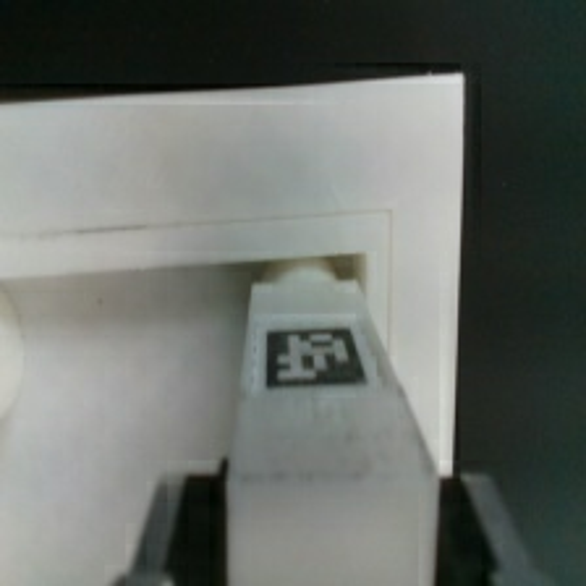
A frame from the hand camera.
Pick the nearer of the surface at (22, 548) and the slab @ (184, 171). The closer one is the slab @ (184, 171).
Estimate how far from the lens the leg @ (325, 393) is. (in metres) Its depth is about 0.07 m.
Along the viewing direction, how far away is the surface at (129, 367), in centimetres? I'd say 15 cm.
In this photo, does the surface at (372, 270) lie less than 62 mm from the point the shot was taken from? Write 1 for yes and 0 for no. 0
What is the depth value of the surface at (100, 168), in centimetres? 11 cm, roughly.
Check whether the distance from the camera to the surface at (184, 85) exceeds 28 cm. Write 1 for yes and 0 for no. 0
